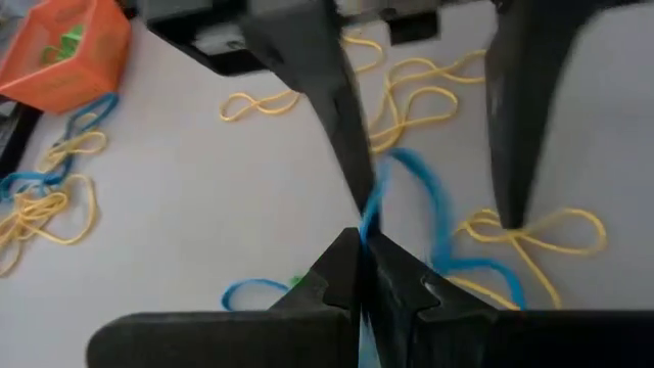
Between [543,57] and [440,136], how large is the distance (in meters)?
0.140

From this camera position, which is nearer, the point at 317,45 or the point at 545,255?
the point at 317,45

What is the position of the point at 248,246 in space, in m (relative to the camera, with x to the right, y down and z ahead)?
(-0.058, 0.042, 0.235)

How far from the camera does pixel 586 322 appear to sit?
3.5 centimetres

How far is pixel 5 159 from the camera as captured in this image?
0.359 m

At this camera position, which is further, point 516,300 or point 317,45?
point 516,300

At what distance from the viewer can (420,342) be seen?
55 millimetres

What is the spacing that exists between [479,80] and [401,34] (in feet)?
0.449

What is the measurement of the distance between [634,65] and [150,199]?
37.1cm

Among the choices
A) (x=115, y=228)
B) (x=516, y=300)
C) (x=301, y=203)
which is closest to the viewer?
(x=516, y=300)

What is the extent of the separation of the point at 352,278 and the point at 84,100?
0.433m

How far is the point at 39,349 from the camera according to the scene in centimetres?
24.7

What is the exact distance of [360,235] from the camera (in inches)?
3.89

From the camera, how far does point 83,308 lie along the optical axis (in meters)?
0.253

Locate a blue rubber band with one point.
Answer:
(440, 213)

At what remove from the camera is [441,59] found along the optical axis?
26.1 cm

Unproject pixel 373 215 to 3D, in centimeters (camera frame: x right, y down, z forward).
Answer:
(1.4, 0.9, 10.7)

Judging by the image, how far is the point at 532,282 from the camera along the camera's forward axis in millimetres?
176
